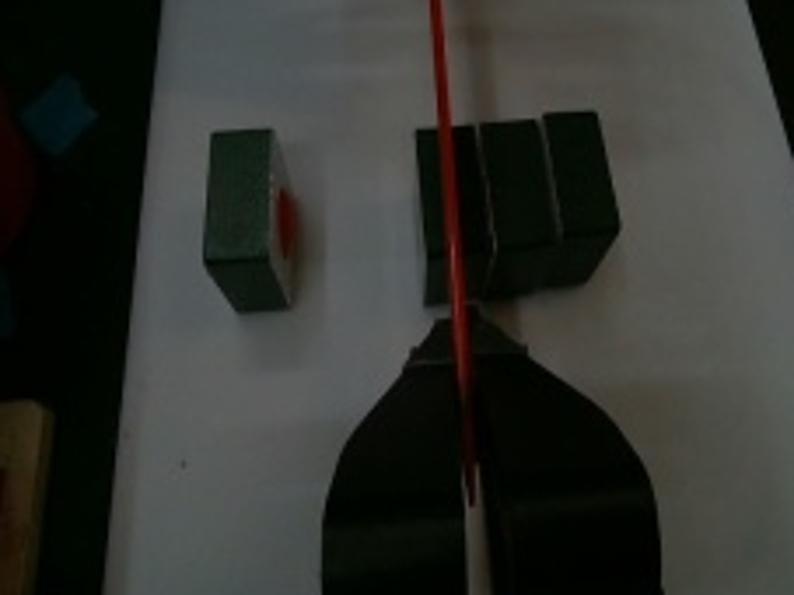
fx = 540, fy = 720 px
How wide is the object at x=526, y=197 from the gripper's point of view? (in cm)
1.8
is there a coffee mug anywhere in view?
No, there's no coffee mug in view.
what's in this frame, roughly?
A dim view of a black gripper over a white surface with four dark green blocks, three side by side and one apart on the left, and a thin red line running down the middle.
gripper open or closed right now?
Closed or very nearly closed.
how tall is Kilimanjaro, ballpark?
Kilimanjaro is about 5,895 metres tall.
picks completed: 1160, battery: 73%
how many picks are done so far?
1160 picks have been completed.
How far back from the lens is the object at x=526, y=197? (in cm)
16.4
